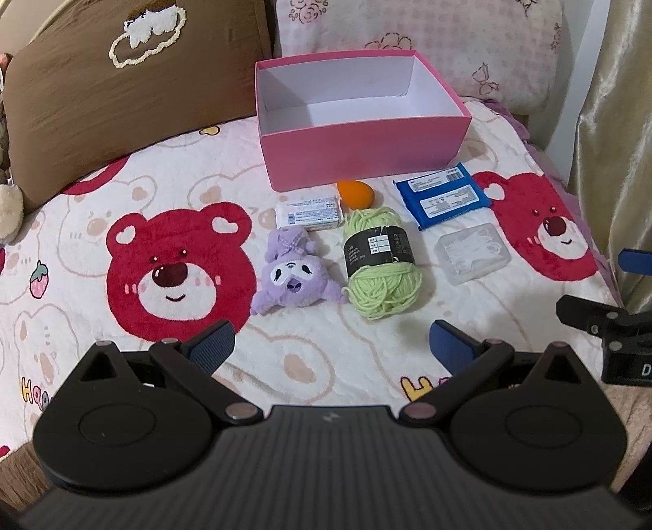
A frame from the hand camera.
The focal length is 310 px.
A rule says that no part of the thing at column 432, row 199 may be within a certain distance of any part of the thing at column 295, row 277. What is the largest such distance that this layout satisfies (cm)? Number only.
13.7
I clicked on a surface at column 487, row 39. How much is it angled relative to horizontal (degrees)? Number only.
81
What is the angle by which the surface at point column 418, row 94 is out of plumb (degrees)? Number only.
4
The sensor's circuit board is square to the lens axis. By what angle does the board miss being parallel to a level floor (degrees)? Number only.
25
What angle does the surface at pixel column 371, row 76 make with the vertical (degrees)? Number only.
0
